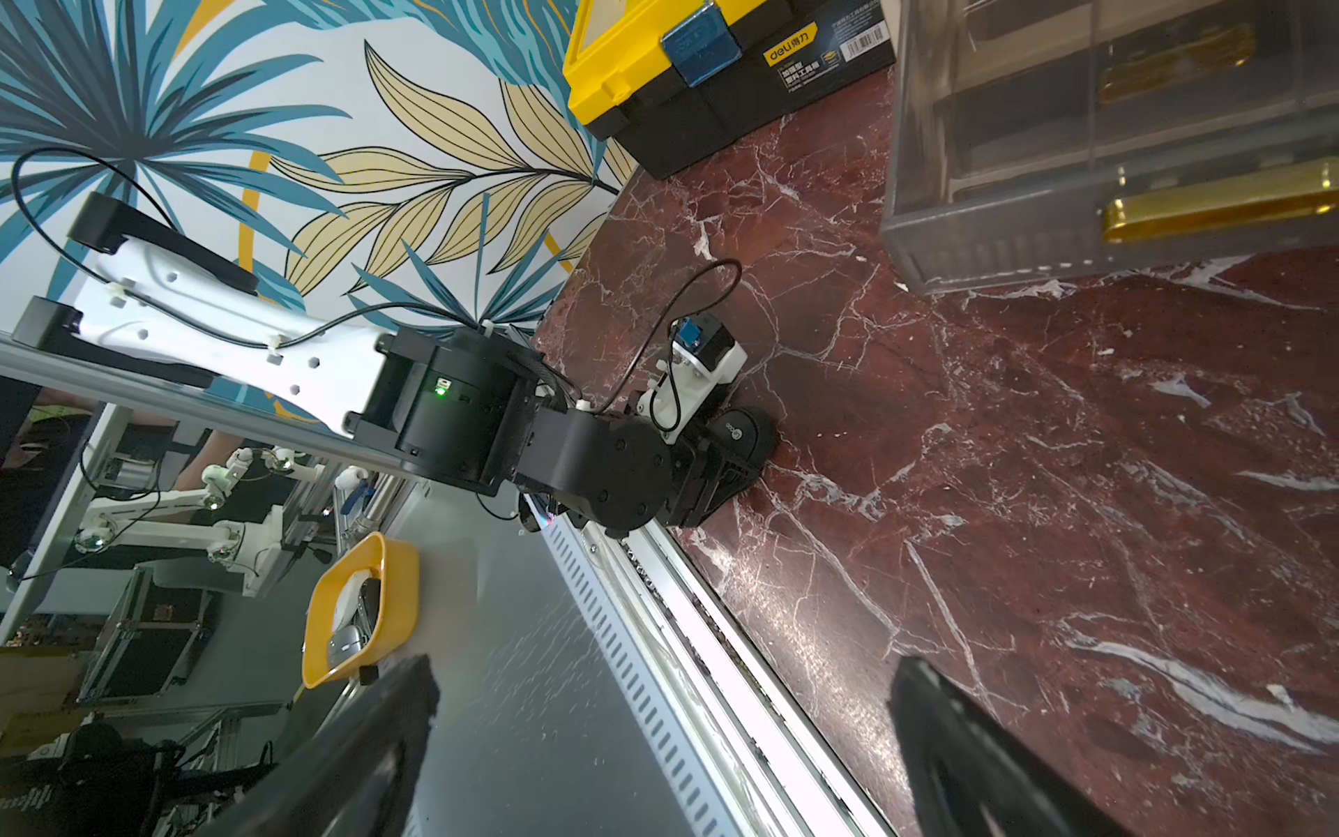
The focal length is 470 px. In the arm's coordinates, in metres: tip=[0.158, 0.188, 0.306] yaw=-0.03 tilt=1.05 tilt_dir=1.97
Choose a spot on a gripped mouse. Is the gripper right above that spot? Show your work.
Gripped mouse: pixel (746, 436)
Spot straight below the gripper: (923, 663)
Offset right in the image ≈ -0.099 m
Offset up in the image ≈ 0.165 m
Image right, in the arm's axes = (cos(yaw), sin(yaw)) = (cos(-0.03), sin(-0.03)) = (1.000, -0.030)
Image up, in the arm's axes = (-sin(yaw), cos(yaw)) = (0.030, 1.000)
Move = offset right × image right + offset up × image up = -0.099 × (1.000, -0.030) + 0.165 × (0.030, 1.000) = (-0.094, 0.168) m
Goal = tip + move = (0.158, 0.188) + (-0.094, 0.168) = (0.064, 0.356) m
Length of the move = √((-0.094)² + 0.168²) = 0.193 m
Lined up (within 0.02 m)? 0.193 ≥ 0.02, so no
